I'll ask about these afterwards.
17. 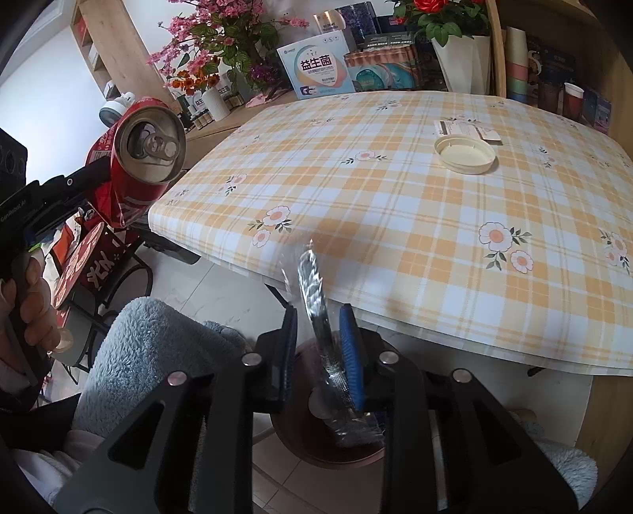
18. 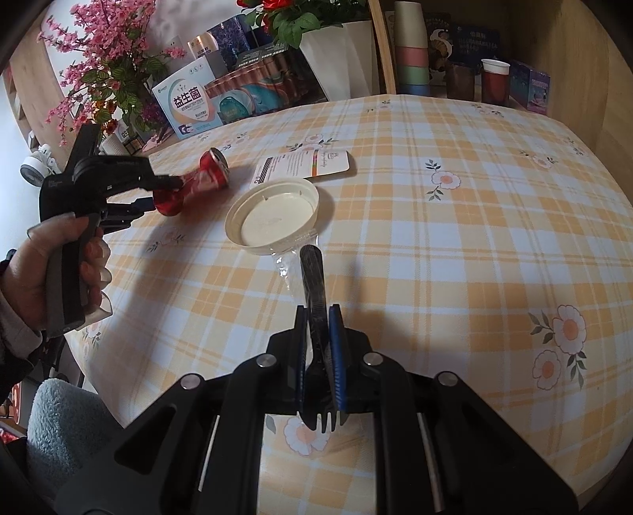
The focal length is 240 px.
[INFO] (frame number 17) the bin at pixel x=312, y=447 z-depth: 0.352 meters.
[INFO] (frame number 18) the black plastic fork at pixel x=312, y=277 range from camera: 0.126 meters.
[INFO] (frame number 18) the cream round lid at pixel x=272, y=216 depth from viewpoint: 0.234 meters.
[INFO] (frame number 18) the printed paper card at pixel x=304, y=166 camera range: 0.253 meters.
